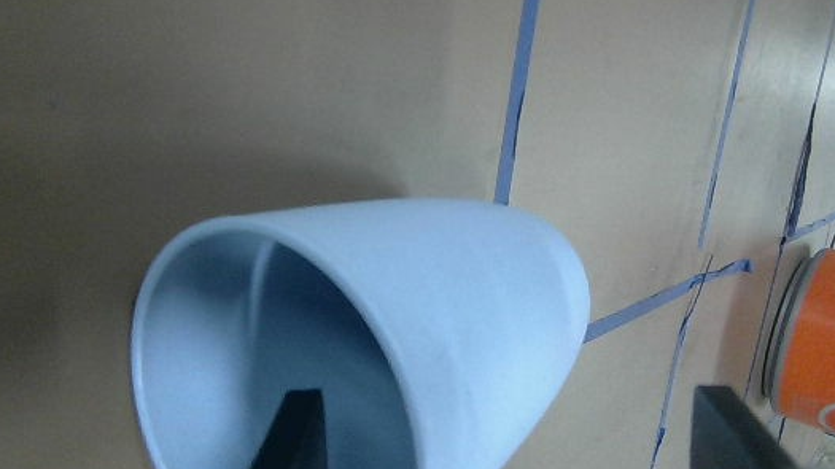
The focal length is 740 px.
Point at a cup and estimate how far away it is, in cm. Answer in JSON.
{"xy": [434, 315], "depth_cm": 13.8}
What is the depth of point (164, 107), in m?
0.157
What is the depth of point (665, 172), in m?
0.393
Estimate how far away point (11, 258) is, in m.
0.140
